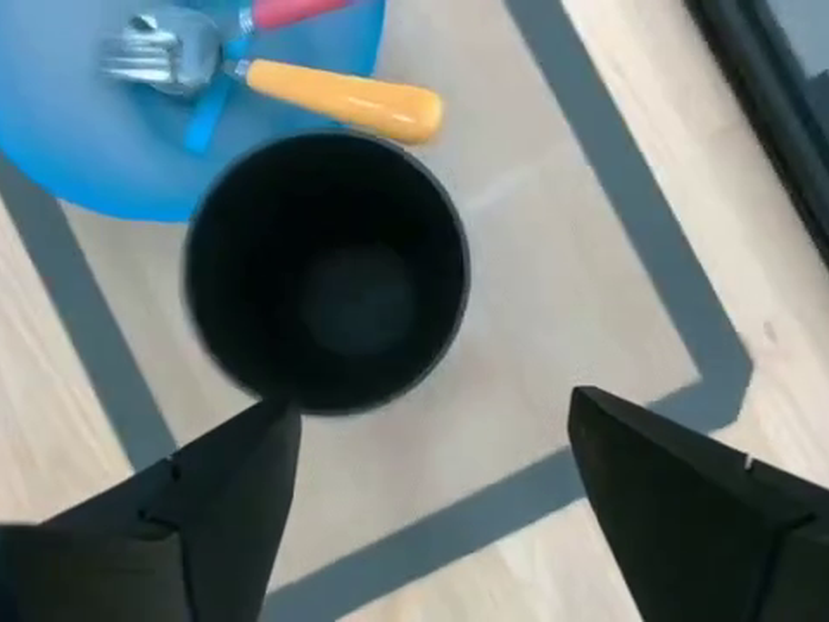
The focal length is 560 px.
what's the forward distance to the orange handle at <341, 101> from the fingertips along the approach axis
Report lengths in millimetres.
Looks like 108 millimetres.
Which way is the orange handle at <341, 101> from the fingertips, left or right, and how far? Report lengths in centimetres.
2.4 centimetres to the left, approximately.
